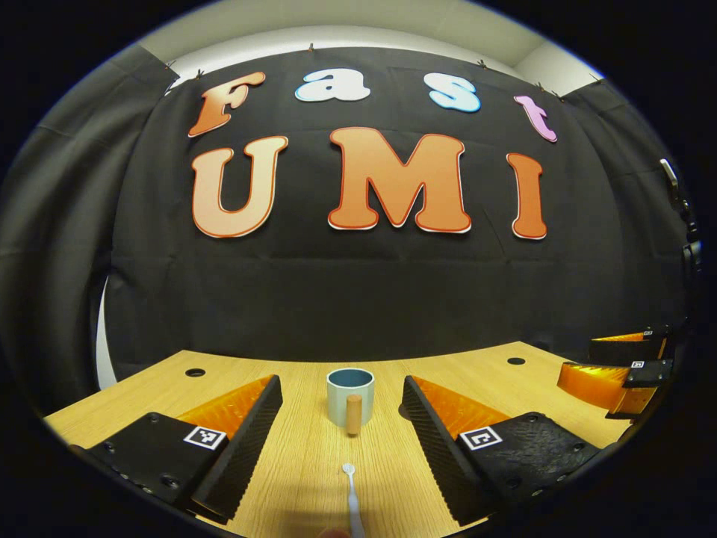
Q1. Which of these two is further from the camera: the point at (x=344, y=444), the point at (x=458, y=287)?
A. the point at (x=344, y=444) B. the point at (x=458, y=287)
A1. B. the point at (x=458, y=287)

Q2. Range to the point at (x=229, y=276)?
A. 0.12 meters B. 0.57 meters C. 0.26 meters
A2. B. 0.57 meters

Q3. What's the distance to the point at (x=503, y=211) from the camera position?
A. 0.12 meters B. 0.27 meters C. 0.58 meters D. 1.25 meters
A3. C. 0.58 meters

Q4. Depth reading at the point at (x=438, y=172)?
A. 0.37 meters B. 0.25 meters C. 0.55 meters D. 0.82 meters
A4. C. 0.55 meters

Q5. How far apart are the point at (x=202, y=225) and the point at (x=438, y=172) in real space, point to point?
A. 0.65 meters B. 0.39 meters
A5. A. 0.65 meters

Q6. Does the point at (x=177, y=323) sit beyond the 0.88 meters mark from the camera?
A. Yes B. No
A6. B. No

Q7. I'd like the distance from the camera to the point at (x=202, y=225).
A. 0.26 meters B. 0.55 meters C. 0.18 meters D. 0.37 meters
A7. B. 0.55 meters

